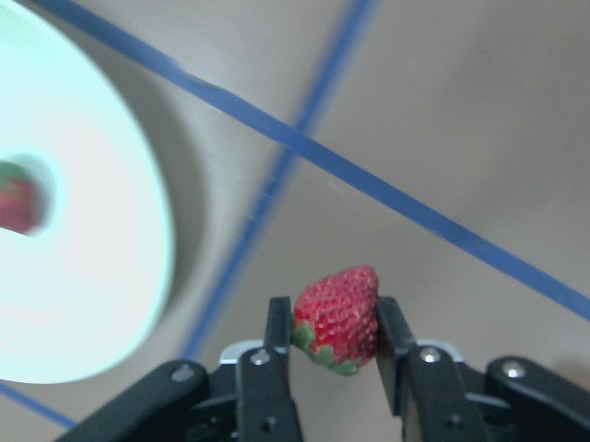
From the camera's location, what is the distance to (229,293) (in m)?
0.253

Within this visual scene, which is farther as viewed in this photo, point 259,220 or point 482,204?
point 259,220

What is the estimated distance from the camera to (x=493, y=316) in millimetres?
229

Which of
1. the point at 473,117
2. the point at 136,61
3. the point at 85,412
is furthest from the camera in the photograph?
the point at 85,412

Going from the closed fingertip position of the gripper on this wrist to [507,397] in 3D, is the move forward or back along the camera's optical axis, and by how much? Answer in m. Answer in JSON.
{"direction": "back", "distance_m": 0.060}

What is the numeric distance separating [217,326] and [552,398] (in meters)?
0.199

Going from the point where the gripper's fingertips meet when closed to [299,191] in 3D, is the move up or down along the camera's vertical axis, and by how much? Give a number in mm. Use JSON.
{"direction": "up", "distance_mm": 54}

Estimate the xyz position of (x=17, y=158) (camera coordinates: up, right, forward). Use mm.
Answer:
(35, -165, 248)

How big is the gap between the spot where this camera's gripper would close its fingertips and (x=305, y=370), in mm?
114

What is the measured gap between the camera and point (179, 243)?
24.9 centimetres

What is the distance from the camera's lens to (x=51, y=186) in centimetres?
25.1

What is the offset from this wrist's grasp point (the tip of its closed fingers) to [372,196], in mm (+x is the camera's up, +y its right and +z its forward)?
(50, 25, 63)

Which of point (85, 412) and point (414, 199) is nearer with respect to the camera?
point (414, 199)

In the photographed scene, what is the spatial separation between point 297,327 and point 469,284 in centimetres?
11.8

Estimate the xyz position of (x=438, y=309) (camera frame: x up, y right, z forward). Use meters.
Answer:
(-0.049, 0.074, 0.234)

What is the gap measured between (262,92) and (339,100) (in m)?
0.039

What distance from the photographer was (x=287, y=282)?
24.5 cm

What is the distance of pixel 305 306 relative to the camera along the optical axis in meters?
0.151

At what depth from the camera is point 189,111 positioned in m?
0.226

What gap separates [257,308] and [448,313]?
10.7 cm

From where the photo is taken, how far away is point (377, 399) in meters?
0.257

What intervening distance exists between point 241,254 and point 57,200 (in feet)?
0.375

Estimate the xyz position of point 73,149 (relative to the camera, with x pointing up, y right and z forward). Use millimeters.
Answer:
(39, -128, 241)

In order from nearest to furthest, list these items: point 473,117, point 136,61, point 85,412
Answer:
point 473,117
point 136,61
point 85,412

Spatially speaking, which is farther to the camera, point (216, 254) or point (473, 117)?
point (216, 254)

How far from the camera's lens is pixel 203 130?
228mm
